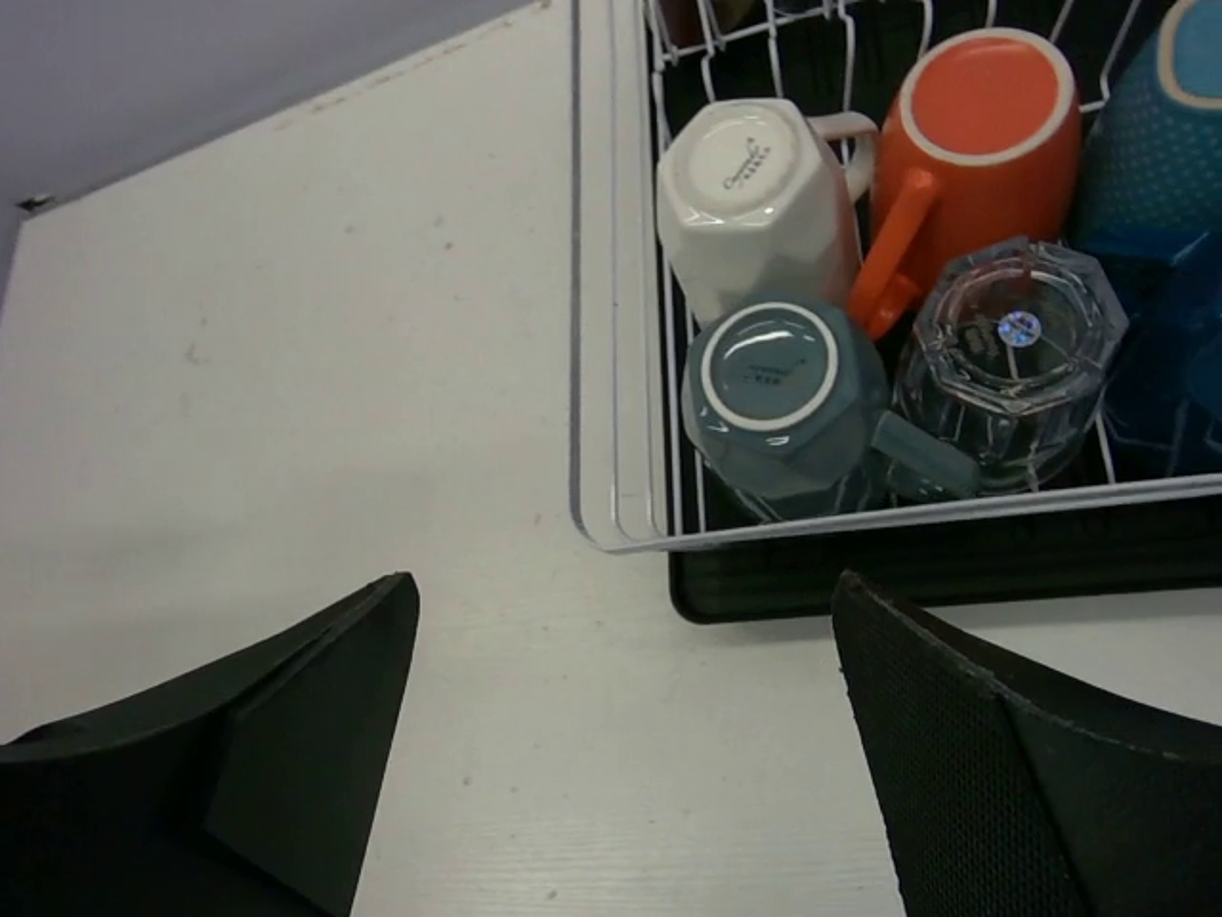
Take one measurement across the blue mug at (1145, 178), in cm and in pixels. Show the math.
True size ≈ 8.6 cm
Opposite edges: (1145, 42), (1145, 295)
Size in the image = 295 − 42 = 253 px
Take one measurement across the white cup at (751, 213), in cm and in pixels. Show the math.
True size ≈ 7.7 cm
Opposite edges: (657, 213), (852, 213)
Size in the image = 852 − 657 = 195 px
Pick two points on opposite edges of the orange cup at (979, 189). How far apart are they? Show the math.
True size ≈ 7.3 cm
Opposite edges: (877, 171), (1068, 206)
Size in the image = √((1068 − 877)² + (206 − 171)²) = 194 px
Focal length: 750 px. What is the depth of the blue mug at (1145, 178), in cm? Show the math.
Distance = focal length × true size / size in the image = 750 × 8.6 / 253 = 25.5 cm
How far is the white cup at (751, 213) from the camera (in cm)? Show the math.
Distance = focal length × true size / size in the image = 750 × 7.7 / 195 = 29.6 cm
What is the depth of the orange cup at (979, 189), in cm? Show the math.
Distance = focal length × true size / size in the image = 750 × 7.3 / 194 = 28.2 cm
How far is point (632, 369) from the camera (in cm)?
47.4
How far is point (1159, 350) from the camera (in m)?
0.25
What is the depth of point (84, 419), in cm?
68.0
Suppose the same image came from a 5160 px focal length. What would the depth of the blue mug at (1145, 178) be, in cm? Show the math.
Distance = focal length × true size / size in the image = 5160 × 8.6 / 253 = 175.4 cm
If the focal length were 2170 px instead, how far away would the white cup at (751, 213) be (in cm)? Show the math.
Distance = focal length × true size / size in the image = 2170 × 7.7 / 195 = 85.7 cm
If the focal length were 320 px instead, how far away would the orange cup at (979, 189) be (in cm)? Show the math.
Distance = focal length × true size / size in the image = 320 × 7.3 / 194 = 12.0 cm
